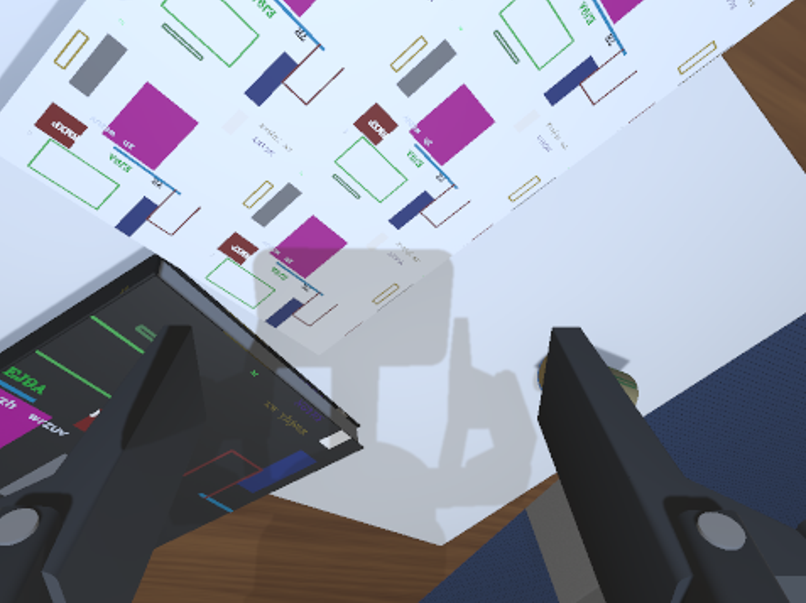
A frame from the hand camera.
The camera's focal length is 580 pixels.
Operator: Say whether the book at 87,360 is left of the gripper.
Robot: yes
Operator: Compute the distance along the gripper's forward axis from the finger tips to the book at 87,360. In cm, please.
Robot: 11.5 cm
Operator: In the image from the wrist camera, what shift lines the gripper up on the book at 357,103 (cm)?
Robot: left: 0.6 cm, then up: 3.2 cm
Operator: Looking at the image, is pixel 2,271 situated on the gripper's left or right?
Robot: left
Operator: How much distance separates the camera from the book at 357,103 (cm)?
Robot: 19.7 cm
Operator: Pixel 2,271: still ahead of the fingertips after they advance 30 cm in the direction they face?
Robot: no
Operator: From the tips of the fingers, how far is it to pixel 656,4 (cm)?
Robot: 16.2 cm
